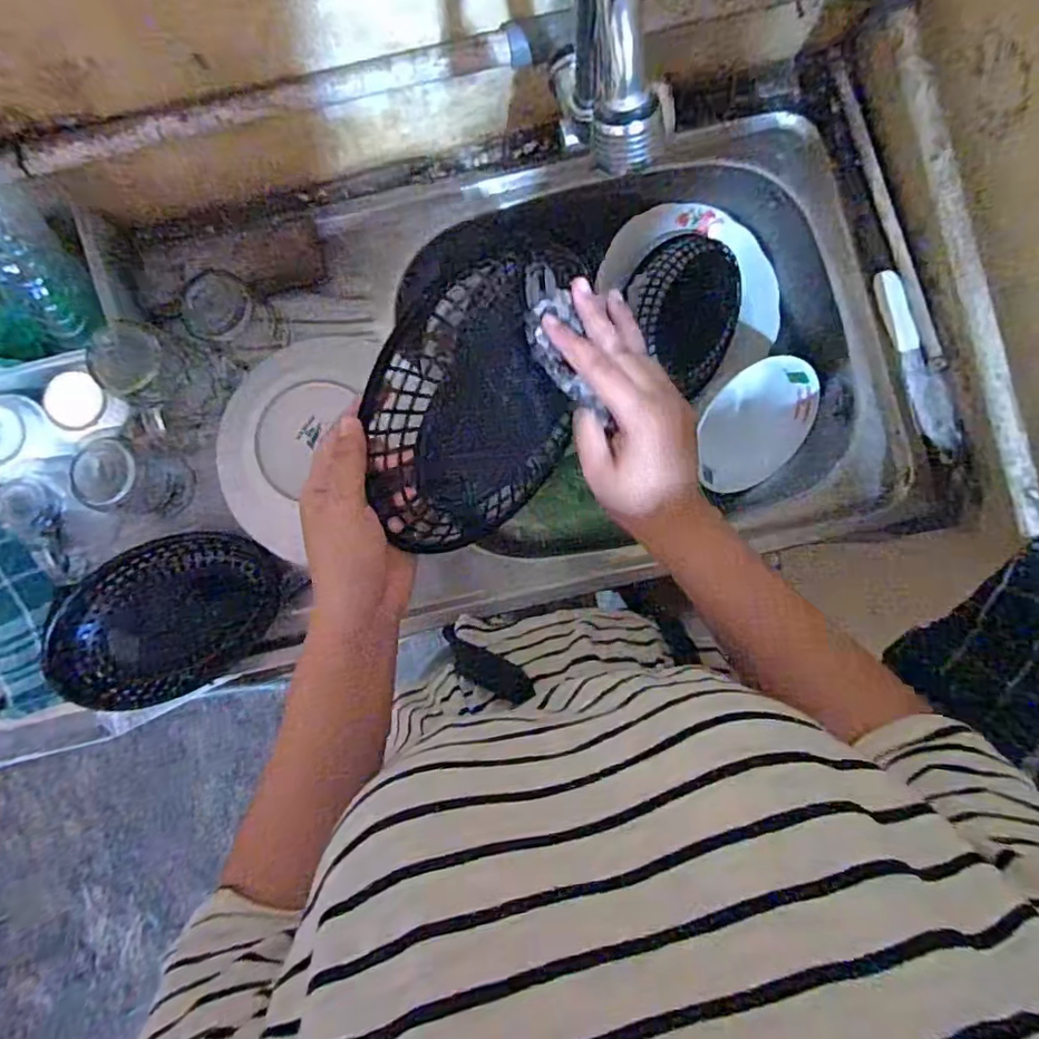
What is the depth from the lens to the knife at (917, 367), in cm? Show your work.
Edge pixels: (887, 270), (951, 461)
True span across the view ≈ 18.9 cm
Span in pixels = √((951 - 887)² + (461 - 270)²) = 201 px
Focal length ≈ 640 px
Depth = focal length × true span / span in pixels = 640 × 18.9 / 201 = 60.2 cm
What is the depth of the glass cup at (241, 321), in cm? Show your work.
Edge pixels: (189, 282), (271, 352)
True span across the view ≈ 10.1 cm
Span in pixels = √((271 - 189)² + (352 - 282)²) = 108 px
Depth = focal length × true span / span in pixels = 640 × 10.1 / 108 = 59.9 cm
